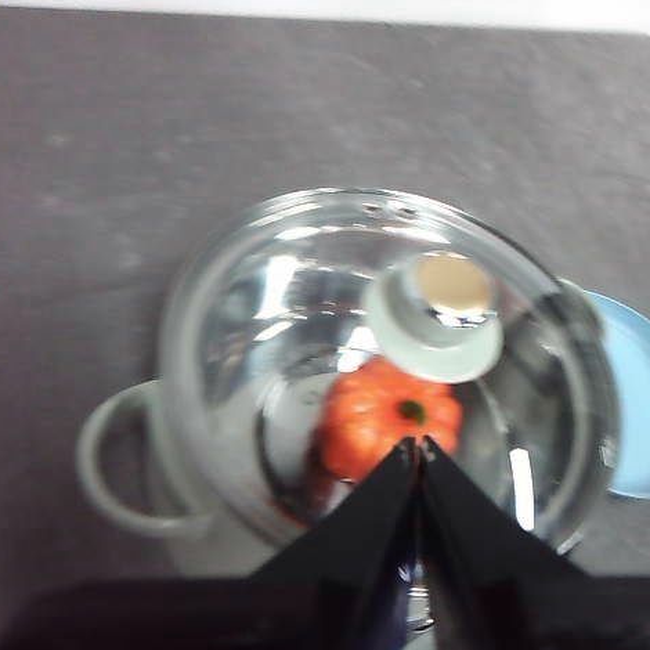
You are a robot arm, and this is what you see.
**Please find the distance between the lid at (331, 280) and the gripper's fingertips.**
About 28.3 cm.

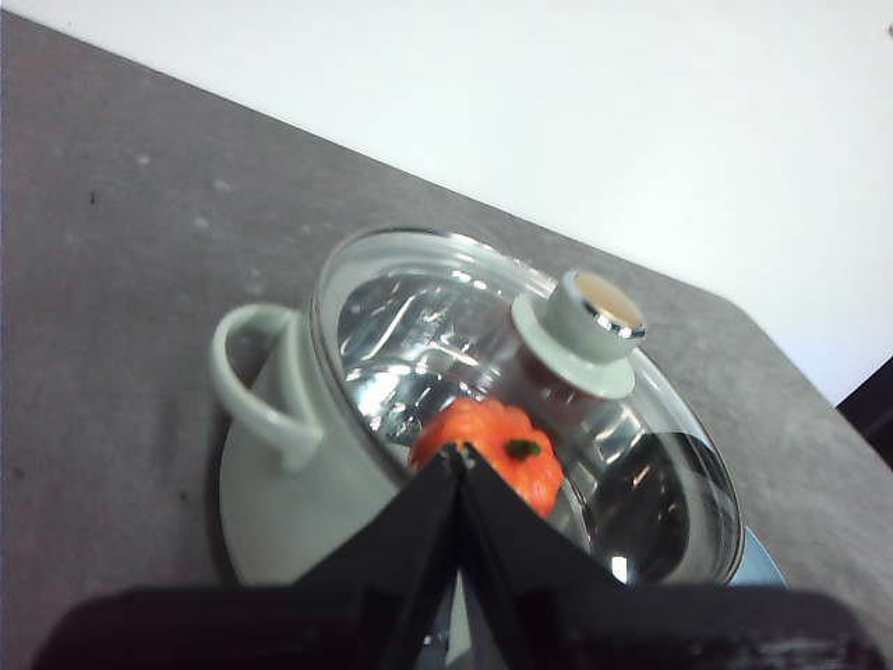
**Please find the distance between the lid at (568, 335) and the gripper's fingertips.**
About 16.1 cm.

